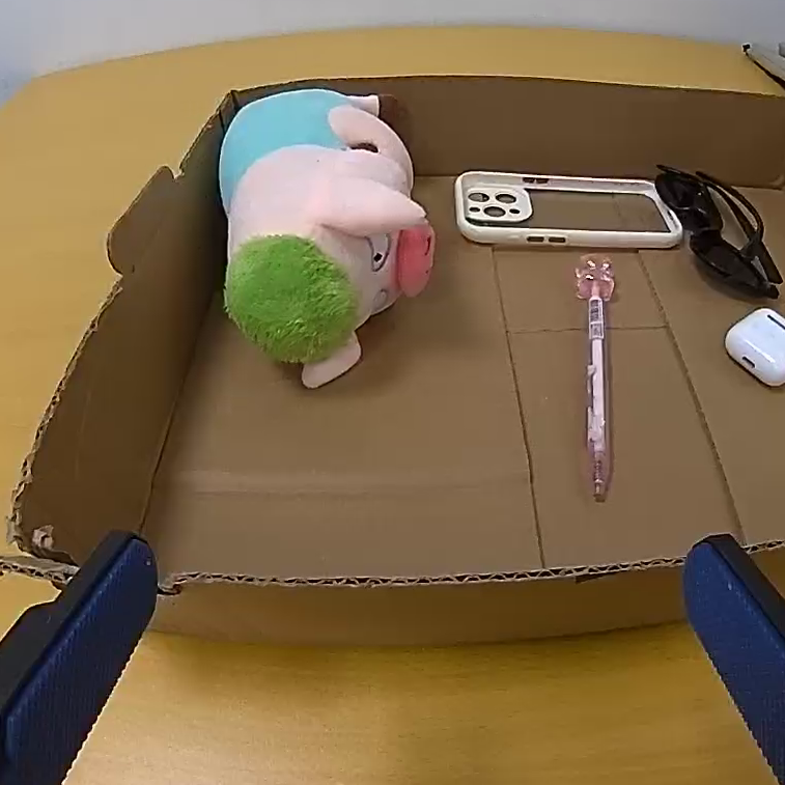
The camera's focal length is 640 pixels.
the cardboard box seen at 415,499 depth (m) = 0.263
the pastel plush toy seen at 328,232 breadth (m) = 0.095
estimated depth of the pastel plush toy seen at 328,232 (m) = 0.269
